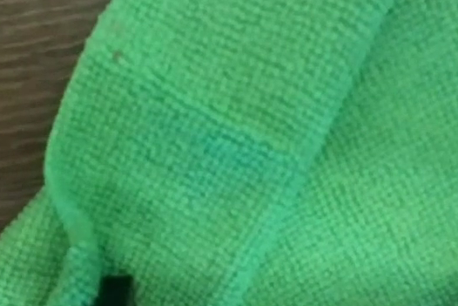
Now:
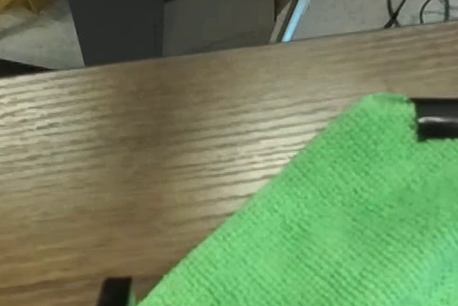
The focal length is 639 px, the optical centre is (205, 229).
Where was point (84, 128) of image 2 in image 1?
out of view
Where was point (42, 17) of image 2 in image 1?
out of view
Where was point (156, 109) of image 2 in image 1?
out of view
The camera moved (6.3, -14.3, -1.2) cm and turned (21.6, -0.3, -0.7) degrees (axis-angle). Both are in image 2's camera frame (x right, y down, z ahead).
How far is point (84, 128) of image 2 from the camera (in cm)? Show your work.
Match in image 1: out of view, so can't triangulate
Depth by eye ≈ 20.6 cm
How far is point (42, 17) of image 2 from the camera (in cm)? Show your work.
Match in image 1: out of view, so can't triangulate
Depth by eye ≈ 94.0 cm
